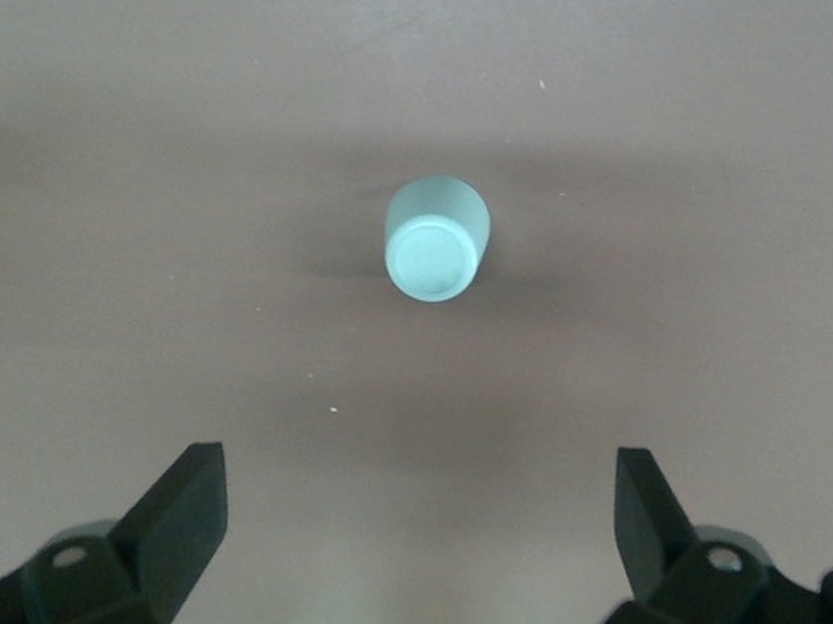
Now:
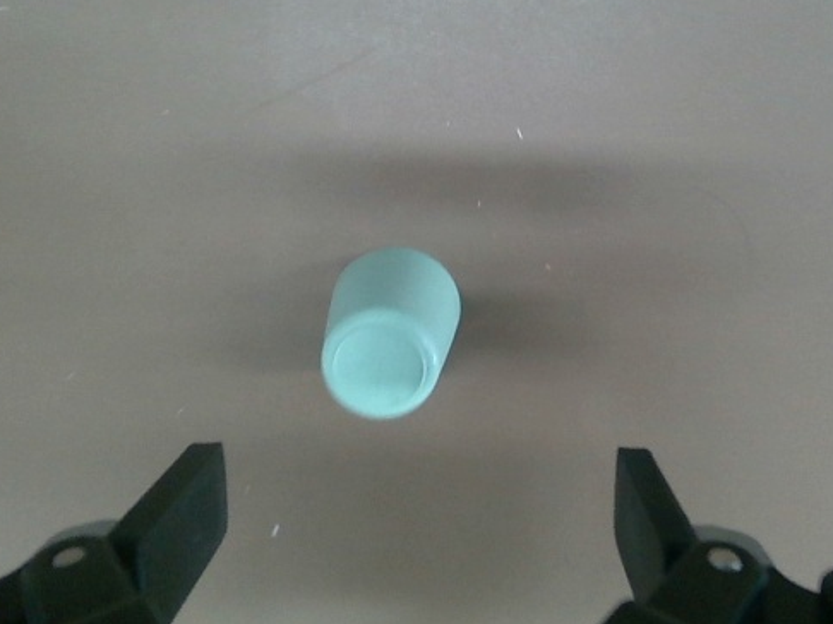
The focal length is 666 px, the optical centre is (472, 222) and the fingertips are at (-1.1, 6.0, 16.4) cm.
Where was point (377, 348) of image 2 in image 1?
[430, 244]
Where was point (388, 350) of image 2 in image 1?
[439, 245]
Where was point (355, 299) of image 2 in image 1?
[410, 209]
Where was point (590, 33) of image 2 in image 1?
[601, 3]
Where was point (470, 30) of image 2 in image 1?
out of view
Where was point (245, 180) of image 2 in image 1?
[319, 119]
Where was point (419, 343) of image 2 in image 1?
[463, 243]
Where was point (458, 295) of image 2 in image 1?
[490, 221]
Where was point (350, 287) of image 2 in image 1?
[405, 200]
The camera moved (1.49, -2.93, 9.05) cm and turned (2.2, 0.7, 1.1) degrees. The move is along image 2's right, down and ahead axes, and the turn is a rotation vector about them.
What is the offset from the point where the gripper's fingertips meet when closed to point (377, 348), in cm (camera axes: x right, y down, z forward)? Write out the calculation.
Match in image 1: (430, 244)
Lens distortion: small
Without the rotation = (430, 244) rotated by (-2.2, -0.7, -1.1) degrees = (422, 271)
Shift in y = 271 - 348 = -77 px
Pixels from centre = 271 - 222 = 49 px
Depth = (focal length * move down - pixels from centre * move ahead) / shift = (666 * (-2.93) - 49 * 9.05) / (-77) = (-1951.38 - 443.45) / (-77) = -2394.83 / (-77) = 31.1 cm
Right of the camera = (x - centre x) * depth / focal length = (377 - 472) * 31.1 / 666 = -4.4 cm
Down from the camera = (y - centre y) * depth / focal length = (348 - 222) * 31.1 / 666 = 5.9 cm
Offset = (right, down, depth) - fingertips = (-4.4, 5.9, 31.1) - (-1.1, 6.0, 16.4) = (-3.3, -0.1, 14.7) cm
Would closing now pinch that exact spot? no
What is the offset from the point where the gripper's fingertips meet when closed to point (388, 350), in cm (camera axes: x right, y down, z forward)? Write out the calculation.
Match in image 1: (439, 245)
Lens distortion: small
Without the rotation = (439, 245) rotated by (-2.2, -0.7, -1.1) degrees = (431, 271)
Shift in y = 271 - 350 = -79 px
Pixels from centre = 271 - 222 = 49 px
Depth = (focal length * move down - pixels from centre * move ahead) / shift = (666 * (-2.93) - 49 * 9.05) / (-79) = (-1951.38 - 443.45) / (-79) = -2394.83 / (-79) = 30.3 cm
Right of the camera = (x - centre x) * depth / focal length = (388 - 472) * 30.3 / 666 = -3.8 cm
Down from the camera = (y - centre y) * depth / focal length = (350 - 222) * 30.3 / 666 = 5.8 cm
Offset = (right, down, depth) - fingertips = (-3.8, 5.8, 30.3) - (-1.1, 6.0, 16.4) = (-2.7, -0.2, 13.9) cm
Would closing now pinch that exact spot? no
